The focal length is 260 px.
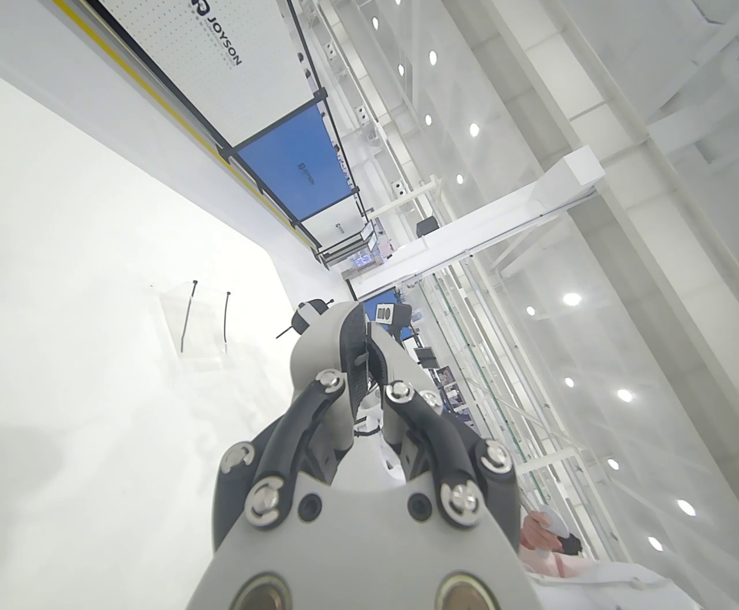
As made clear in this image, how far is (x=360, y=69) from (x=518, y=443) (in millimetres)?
6729

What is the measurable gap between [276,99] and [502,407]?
16.900 ft

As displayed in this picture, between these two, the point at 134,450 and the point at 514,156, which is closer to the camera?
the point at 134,450

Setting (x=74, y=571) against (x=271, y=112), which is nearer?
(x=74, y=571)

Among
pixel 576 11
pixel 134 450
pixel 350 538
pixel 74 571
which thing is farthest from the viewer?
pixel 576 11

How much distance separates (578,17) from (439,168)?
211.2 centimetres

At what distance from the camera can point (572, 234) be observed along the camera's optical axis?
9.060ft

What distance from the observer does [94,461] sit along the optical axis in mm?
213

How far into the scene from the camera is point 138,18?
3.909 feet

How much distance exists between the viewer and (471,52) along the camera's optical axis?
2.961m

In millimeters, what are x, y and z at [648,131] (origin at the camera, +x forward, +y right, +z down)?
(1968, 2208, -1348)

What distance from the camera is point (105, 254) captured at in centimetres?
29.3

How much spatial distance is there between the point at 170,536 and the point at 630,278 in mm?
3442

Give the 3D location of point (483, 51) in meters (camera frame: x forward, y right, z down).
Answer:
(2.860, 1.371, -2.854)

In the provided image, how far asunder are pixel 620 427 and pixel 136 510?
4.548 meters

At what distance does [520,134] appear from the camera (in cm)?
282.2

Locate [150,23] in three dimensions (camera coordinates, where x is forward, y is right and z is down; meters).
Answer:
(1.216, -0.991, -1.341)

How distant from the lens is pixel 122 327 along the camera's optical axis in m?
0.278

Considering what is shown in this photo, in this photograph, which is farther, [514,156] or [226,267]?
[514,156]

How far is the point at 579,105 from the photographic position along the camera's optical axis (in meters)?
2.185

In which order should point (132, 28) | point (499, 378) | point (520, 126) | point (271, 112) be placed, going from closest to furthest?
1. point (132, 28)
2. point (271, 112)
3. point (520, 126)
4. point (499, 378)

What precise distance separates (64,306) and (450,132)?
449.3cm

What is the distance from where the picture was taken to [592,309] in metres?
2.869
